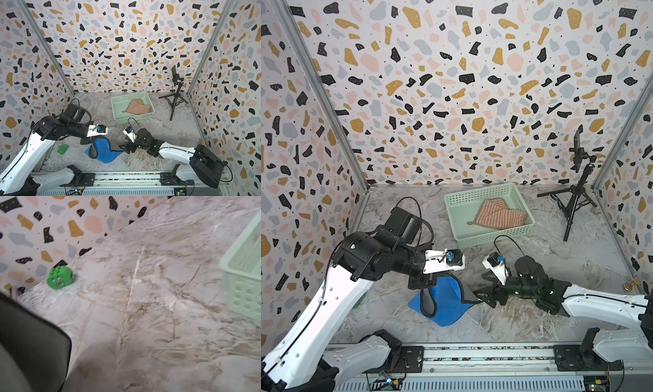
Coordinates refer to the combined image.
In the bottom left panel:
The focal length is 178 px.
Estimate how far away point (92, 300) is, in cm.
40.2
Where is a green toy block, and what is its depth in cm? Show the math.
Location: (59, 278)
Endpoints: (46, 281), (73, 273)
Span in the image = sqrt((73 - 46)^2 + (281 - 273)^2) = 28 px
Real span: about 6.8 cm
Depth = focal length * real span / span in the image = 178 * 6.8 / 28 = 43.2 cm
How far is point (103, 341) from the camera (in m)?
0.322
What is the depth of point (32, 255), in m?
0.550
